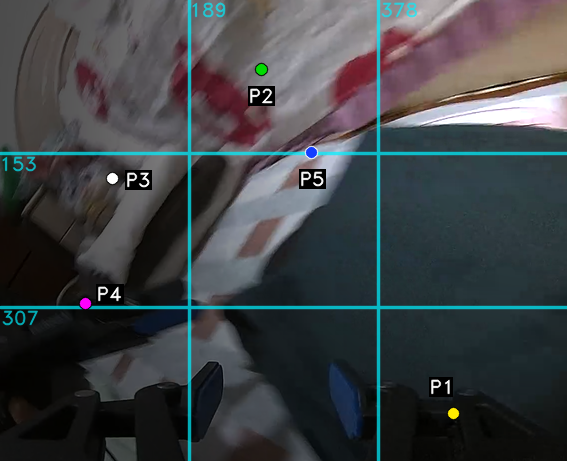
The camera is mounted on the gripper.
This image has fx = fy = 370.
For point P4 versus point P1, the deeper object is point P4.
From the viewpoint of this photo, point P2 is 0.563 m away.
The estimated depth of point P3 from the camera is 1.023 m.
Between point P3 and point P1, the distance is 1.110 m.
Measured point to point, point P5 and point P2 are 0.159 m apart.
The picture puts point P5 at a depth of 0.601 m.
